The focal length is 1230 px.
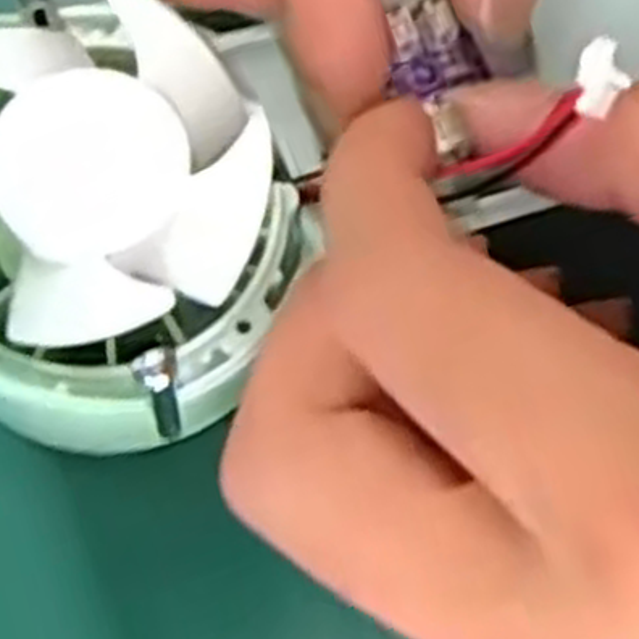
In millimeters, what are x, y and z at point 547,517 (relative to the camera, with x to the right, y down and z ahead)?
(24, 21, 129)

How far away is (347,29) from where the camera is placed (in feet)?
0.563

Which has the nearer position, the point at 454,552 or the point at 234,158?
the point at 454,552

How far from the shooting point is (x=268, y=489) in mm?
158

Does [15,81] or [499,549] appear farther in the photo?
[15,81]

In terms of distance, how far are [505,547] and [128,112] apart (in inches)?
3.07

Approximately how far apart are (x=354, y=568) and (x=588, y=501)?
1.44 inches

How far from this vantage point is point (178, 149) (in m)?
0.169

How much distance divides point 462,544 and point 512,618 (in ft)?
0.033

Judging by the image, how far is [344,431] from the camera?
158mm

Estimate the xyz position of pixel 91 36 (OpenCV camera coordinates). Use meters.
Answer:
(-0.035, -0.044, 0.190)

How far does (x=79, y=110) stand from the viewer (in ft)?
0.556

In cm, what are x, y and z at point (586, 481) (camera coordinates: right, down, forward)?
(2.7, 1.6, 12.5)

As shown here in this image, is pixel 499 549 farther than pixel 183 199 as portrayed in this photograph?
No

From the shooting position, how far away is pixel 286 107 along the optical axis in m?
0.199

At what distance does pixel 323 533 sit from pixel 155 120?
61mm

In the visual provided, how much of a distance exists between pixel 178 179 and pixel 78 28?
0.127 ft

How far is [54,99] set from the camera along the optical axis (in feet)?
0.556

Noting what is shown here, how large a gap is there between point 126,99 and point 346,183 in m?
0.034

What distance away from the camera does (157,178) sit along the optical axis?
168mm

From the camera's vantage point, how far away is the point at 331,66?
0.174 meters
